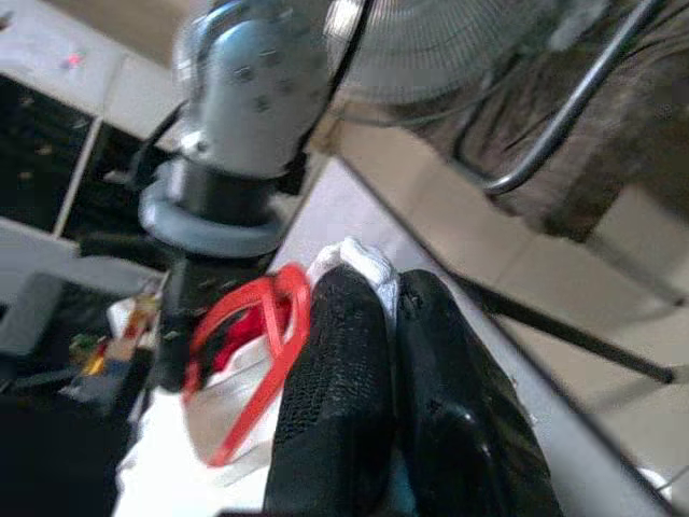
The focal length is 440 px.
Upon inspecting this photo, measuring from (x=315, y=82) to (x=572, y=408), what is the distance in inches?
6.30

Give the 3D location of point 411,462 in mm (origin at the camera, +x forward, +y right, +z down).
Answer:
(61, 9, 29)

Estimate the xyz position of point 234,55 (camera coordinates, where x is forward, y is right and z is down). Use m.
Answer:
(0.159, -0.042, -0.075)

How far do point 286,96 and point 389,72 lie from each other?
17.17 inches

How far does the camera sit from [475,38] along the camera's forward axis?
1.935ft

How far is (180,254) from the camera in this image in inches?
7.53

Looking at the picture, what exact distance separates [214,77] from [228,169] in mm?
37

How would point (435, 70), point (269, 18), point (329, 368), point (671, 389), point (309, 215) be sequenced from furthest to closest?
1. point (671, 389)
2. point (435, 70)
3. point (309, 215)
4. point (269, 18)
5. point (329, 368)

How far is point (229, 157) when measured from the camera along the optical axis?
0.18 metres

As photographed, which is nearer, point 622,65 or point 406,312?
point 406,312

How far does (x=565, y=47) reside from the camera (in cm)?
68.5

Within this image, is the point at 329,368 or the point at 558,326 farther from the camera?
the point at 558,326

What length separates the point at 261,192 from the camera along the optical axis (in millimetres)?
197

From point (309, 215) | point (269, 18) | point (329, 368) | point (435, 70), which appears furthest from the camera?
point (435, 70)

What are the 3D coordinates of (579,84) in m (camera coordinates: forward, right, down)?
(0.605, 0.326, -0.244)

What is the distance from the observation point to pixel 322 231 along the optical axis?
0.43m

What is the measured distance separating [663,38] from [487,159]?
278 mm

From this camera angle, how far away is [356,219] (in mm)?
372

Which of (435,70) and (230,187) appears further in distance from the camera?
(435,70)

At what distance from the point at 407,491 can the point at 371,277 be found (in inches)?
1.50

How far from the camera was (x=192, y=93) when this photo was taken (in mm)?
169

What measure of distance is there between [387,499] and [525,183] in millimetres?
662

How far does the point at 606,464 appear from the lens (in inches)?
5.53
